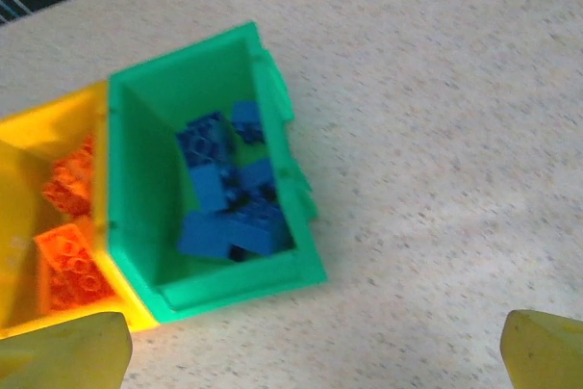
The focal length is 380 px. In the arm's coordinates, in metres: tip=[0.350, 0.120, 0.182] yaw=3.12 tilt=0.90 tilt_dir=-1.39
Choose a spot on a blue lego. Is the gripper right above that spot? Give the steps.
Blue lego: pixel (246, 116)
Spot straight below the gripper: (378, 348)
Error right in the image: about -0.086 m
Error up in the image: about 0.167 m
Image right, in the arm's axes = (cos(yaw), sin(yaw)) = (cos(3.12), sin(3.12)) = (-1.000, 0.022)
Image up, in the arm's axes = (-sin(yaw), cos(yaw)) = (-0.022, -1.000)
Move = error right * image right + error up * image up = -0.086 * (-1.000, 0.022) + 0.167 * (-0.022, -1.000) = (0.082, -0.169) m
Goal = tip + move = (0.350, 0.120) + (0.082, -0.169) = (0.432, -0.049) m
Length of the move = sqrt(0.082^2 + (-0.169)^2) = 0.188 m
Lined up (within 0.02 m)? 0.188 >= 0.02, so no
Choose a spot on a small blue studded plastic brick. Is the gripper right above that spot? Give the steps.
Small blue studded plastic brick: pixel (257, 227)
Spot straight below the gripper: (378, 348)
Error right in the image: about -0.068 m
Error up in the image: about 0.072 m
Image right, in the arm's axes = (cos(yaw), sin(yaw)) = (cos(3.12), sin(3.12)) = (-1.000, 0.022)
Image up, in the arm's axes = (-sin(yaw), cos(yaw)) = (-0.022, -1.000)
Move = error right * image right + error up * image up = -0.068 * (-1.000, 0.022) + 0.072 * (-0.022, -1.000) = (0.066, -0.073) m
Goal = tip + move = (0.350, 0.120) + (0.066, -0.073) = (0.416, 0.047) m
Length of the move = sqrt(0.066^2 + (-0.073)^2) = 0.098 m
Lined up (within 0.02 m)? 0.098 >= 0.02, so no
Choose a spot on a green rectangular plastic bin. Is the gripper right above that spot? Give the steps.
Green rectangular plastic bin: pixel (171, 90)
Spot straight below the gripper: (378, 348)
Error right in the image: about -0.140 m
Error up in the image: about 0.186 m
Image right, in the arm's axes = (cos(yaw), sin(yaw)) = (cos(3.12), sin(3.12)) = (-1.000, 0.022)
Image up, in the arm's axes = (-sin(yaw), cos(yaw)) = (-0.022, -1.000)
Move = error right * image right + error up * image up = -0.140 * (-1.000, 0.022) + 0.186 * (-0.022, -1.000) = (0.136, -0.189) m
Goal = tip + move = (0.350, 0.120) + (0.136, -0.189) = (0.486, -0.069) m
Length of the move = sqrt(0.136^2 + (-0.189)^2) = 0.233 m
Lined up (within 0.02 m)? 0.233 >= 0.02, so no
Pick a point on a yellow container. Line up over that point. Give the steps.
Yellow container: pixel (37, 136)
Spot straight below the gripper: (378, 348)
Error right in the image: about -0.259 m
Error up in the image: about 0.160 m
Image right, in the arm's axes = (cos(yaw), sin(yaw)) = (cos(3.12), sin(3.12)) = (-1.000, 0.022)
Image up, in the arm's axes = (-sin(yaw), cos(yaw)) = (-0.022, -1.000)
Move = error right * image right + error up * image up = -0.259 * (-1.000, 0.022) + 0.160 * (-0.022, -1.000) = (0.255, -0.166) m
Goal = tip + move = (0.350, 0.120) + (0.255, -0.166) = (0.605, -0.046) m
Length of the move = sqrt(0.255^2 + (-0.166)^2) = 0.304 m
Lined up already (within 0.02 m)? 0.304 >= 0.02, so no
